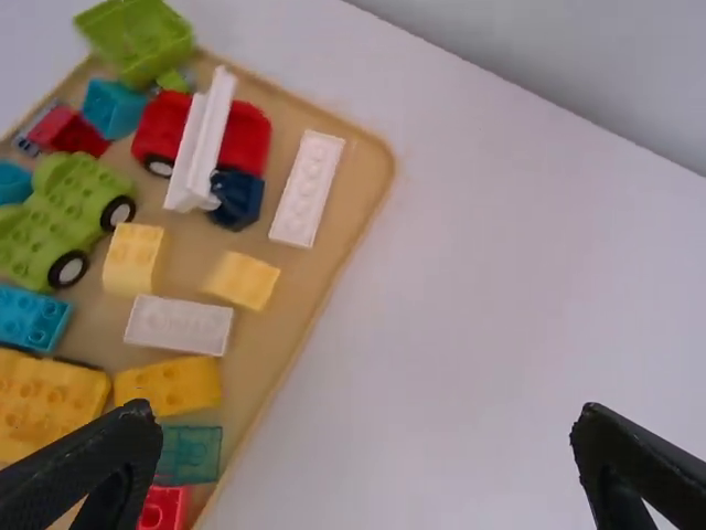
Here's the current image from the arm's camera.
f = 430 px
For a straight-on approach to the green block seen at (x=140, y=38), shift the end effector 17 cm left and 9 cm up.
Compared with the jaws, the pale yellow block seen at (x=244, y=281) is off to the left.
The tan tray seen at (x=268, y=339) sits 21 cm from the gripper's fingertips.
The arm's lateral step to align the jaws with the white block seen at (x=298, y=218) is 5 cm left.
